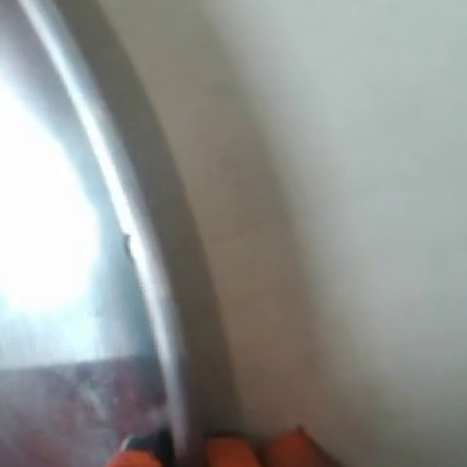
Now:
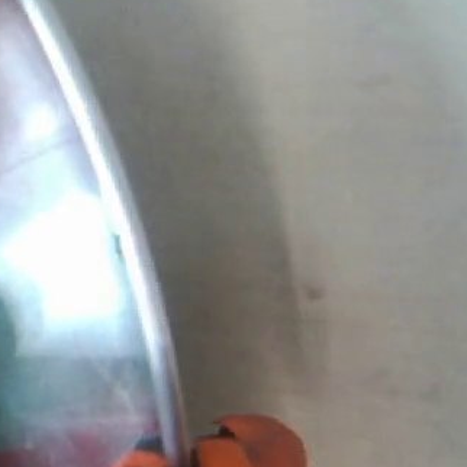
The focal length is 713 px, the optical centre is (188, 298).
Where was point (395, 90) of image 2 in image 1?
out of view
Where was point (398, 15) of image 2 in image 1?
out of view
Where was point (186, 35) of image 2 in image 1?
out of view
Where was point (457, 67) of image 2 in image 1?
out of view
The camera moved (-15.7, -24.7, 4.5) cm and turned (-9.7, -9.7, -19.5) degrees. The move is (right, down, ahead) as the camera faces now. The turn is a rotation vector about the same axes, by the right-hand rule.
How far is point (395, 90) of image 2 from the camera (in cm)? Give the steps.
Match in image 1: out of view, so can't triangulate
Depth: about 12.5 cm
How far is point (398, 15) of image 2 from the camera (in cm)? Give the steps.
Match in image 1: out of view, so can't triangulate
Depth: about 12.2 cm
